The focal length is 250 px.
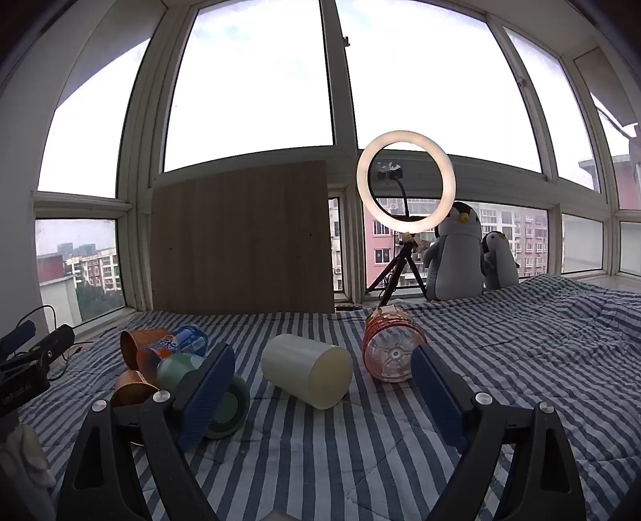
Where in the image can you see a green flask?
(191, 371)

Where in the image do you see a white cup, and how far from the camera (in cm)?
(307, 371), 23.0 cm

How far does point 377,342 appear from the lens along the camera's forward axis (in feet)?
0.930

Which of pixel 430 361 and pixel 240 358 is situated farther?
pixel 240 358

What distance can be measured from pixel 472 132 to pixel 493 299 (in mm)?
597

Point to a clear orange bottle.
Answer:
(391, 351)

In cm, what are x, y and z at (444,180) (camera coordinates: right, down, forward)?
(26.6, -21.3, 46.2)

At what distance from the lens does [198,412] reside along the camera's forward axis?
0.070 metres

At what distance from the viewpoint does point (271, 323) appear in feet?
1.729

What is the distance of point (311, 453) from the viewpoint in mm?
178

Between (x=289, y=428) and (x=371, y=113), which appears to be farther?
(x=371, y=113)

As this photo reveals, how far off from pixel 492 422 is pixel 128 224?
3.078ft

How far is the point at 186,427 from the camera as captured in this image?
6.0 cm

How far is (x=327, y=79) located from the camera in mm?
607

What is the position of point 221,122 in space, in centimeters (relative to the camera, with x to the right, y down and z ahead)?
(-32.6, -50.4, 63.8)

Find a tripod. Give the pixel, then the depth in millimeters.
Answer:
(394,272), 602 millimeters

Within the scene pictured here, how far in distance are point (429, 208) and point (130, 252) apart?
954mm

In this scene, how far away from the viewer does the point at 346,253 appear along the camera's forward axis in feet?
2.281

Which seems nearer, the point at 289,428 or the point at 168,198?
the point at 289,428

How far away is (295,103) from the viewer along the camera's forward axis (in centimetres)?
63.1

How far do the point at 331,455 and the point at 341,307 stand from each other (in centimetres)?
48.3
